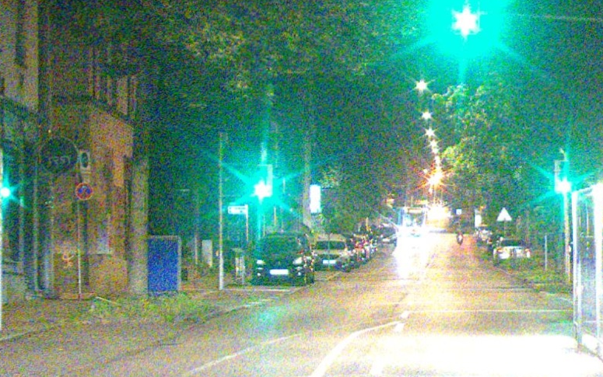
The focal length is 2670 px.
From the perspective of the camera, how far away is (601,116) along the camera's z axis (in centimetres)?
7905

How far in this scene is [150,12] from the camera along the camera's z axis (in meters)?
44.6

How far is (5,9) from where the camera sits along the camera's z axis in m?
48.7

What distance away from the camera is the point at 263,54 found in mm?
50136

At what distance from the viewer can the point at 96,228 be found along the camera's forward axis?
67.5m

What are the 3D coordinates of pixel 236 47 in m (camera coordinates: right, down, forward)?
(-1.08, -2.33, 44.65)

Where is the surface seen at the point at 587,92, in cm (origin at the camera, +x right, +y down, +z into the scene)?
(847, -286, 7894)

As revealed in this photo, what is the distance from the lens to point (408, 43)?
49.5 m

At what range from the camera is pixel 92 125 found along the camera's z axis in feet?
219

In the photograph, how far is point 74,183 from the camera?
57702mm

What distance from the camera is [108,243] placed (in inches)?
2667
